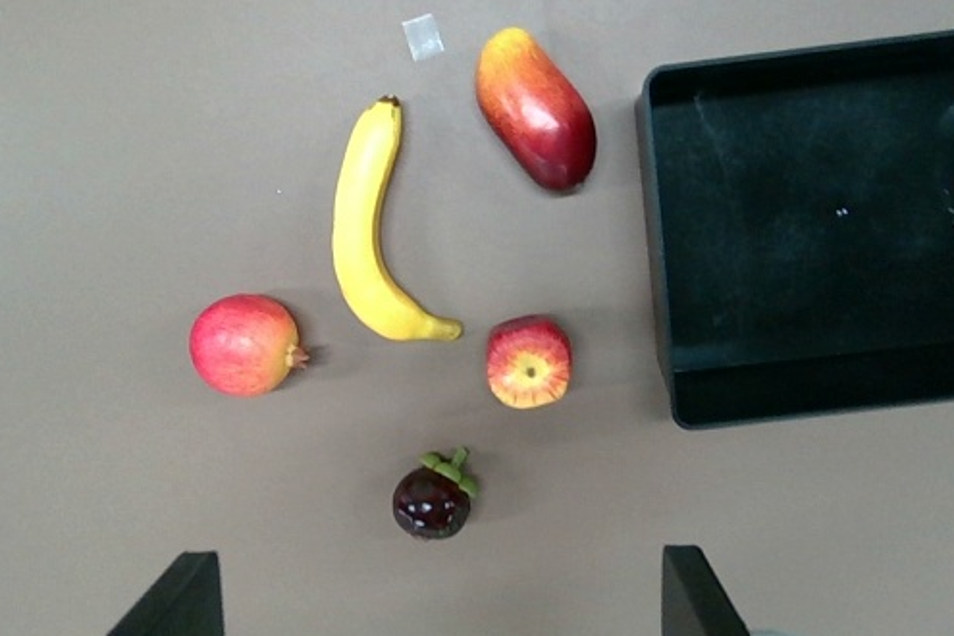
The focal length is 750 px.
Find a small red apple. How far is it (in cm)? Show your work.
Location: (529, 363)
Edge pixels: (529, 317), (529, 407)
Size in the image = 407 - 317 = 90 px
Physical size ≈ 6.6 cm
Depth = focal length × physical size / size in the image = 750 × 6.6 / 90 = 55.0 cm
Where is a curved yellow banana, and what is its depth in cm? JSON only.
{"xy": [371, 220], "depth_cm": 55.8}
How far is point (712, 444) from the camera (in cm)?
60.8
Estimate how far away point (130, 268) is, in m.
0.595
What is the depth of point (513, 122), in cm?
52.2
